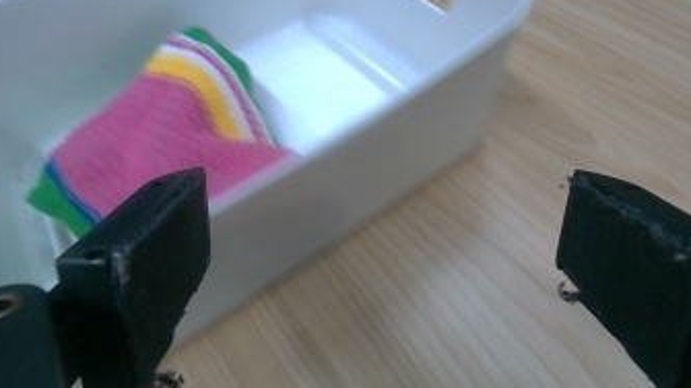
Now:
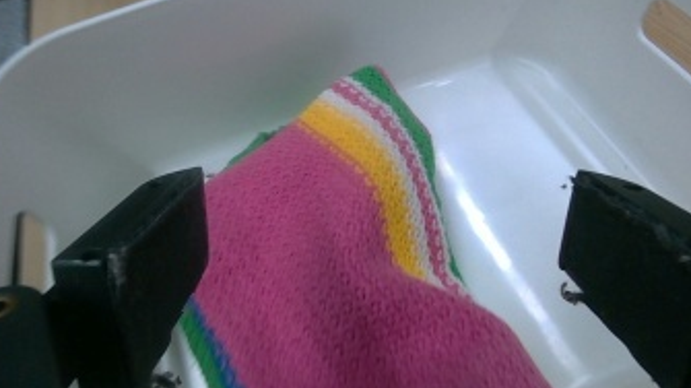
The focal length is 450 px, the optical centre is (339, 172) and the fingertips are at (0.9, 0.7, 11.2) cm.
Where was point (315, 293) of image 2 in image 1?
[166, 167]
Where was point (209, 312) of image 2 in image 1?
[85, 196]
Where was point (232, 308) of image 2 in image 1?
[105, 193]
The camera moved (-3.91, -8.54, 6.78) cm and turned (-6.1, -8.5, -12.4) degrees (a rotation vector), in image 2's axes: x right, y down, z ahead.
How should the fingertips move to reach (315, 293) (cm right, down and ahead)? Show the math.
In image 1: (166, 167)
Lens distortion: small
With the camera's turn undone = (166, 167) rotated by (6.1, 8.5, 12.4) degrees = (247, 91)
Shift in y = 91 - 293 = -202 px
Pixels from centre = 91 - 172 = -81 px
Depth = (focal length × move down - pixels from centre × move ahead) / shift = (450 × (-8.54) - (-81) × 6.78) / (-202) = (-3843 - (-549.18)) / (-202) = -3293.82 / (-202) = 16.3 cm
Right of the camera = (x - centre x) × depth / focal length = (315 - 339) × 16.3 / 450 = -0.9 cm
Down from the camera = (y - centre y) × depth / focal length = (293 - 172) × 16.3 / 450 = 4.4 cm
From the fingertips = (right, down, depth) - fingertips = (-0.9, 4.4, 16.3) - (0.9, 0.7, 11.2) = (-1.8, 3.7, 5.1) cm
Is that point where the fingertips would close? no
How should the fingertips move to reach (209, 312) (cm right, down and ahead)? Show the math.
In image 1: (85, 196)
Lens distortion: small
With the camera's turn undone = (85, 196) rotated by (6.1, 8.5, 12.4) degrees = (171, 104)
Shift in y = 104 - 312 = -208 px
Pixels from centre = 104 - 172 = -68 px
Depth = (focal length × move down - pixels from centre × move ahead) / shift = (450 × (-8.54) - (-68) × 6.78) / (-208) = (-3843 - (-461.04)) / (-208) = -3381.96 / (-208) = 16.3 cm
Right of the camera = (x - centre x) × depth / focal length = (209 - 339) × 16.3 / 450 = -4.7 cm
Down from the camera = (y - centre y) × depth / focal length = (312 - 172) × 16.3 / 450 = 5.1 cm
From the fingertips = (right, down, depth) - fingertips = (-4.7, 5.1, 16.3) - (0.9, 0.7, 11.2) = (-5.6, 4.4, 5.1) cm
Is that point where the fingertips would close? no
